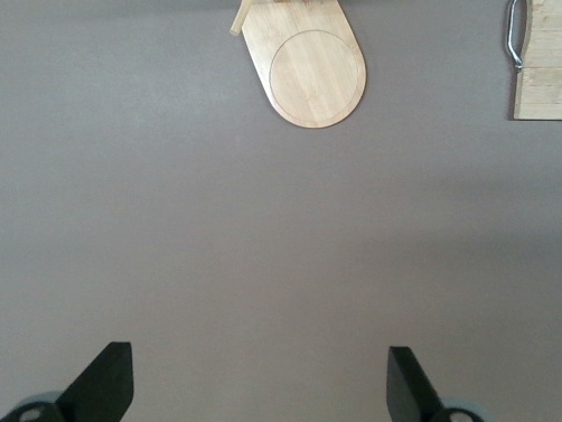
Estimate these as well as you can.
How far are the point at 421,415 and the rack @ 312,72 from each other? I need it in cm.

52.1 cm

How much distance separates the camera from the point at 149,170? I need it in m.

0.632 m

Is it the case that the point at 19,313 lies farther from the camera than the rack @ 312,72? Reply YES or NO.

YES

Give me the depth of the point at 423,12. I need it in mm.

561 mm

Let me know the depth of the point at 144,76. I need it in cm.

60.8 cm

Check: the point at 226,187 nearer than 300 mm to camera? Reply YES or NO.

NO

